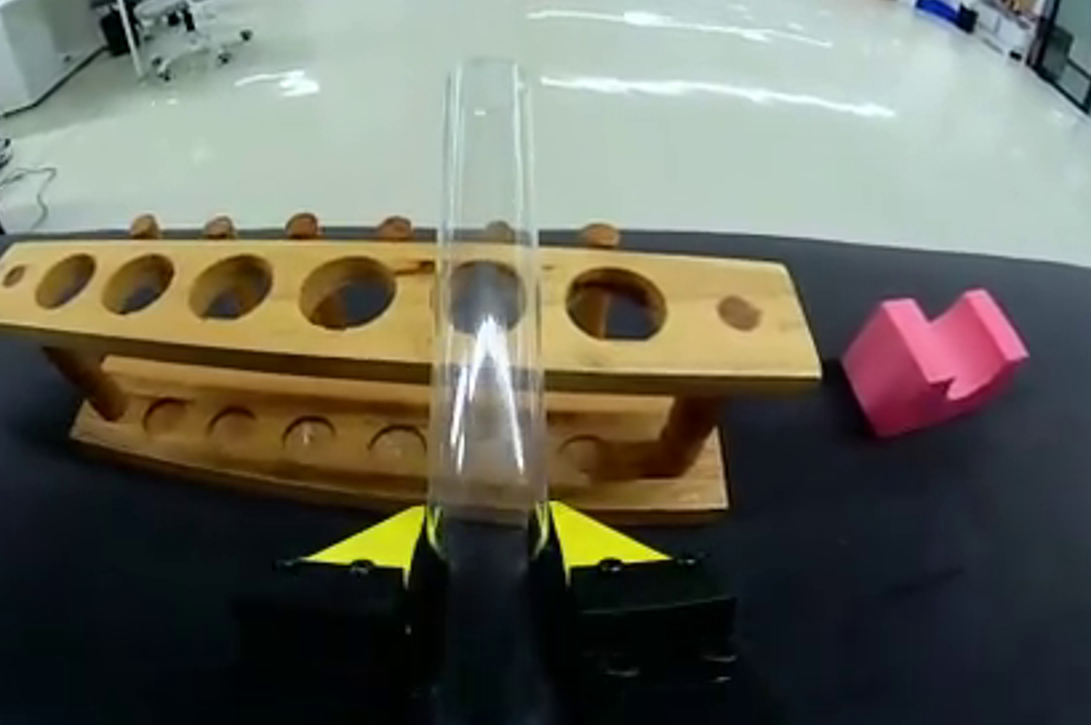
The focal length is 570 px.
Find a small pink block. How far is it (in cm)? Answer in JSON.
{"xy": [921, 371], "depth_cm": 16.3}
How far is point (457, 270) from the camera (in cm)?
10.5
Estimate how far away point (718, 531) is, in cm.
16.4
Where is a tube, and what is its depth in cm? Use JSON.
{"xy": [494, 723], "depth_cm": 7.8}
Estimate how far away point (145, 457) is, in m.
0.17
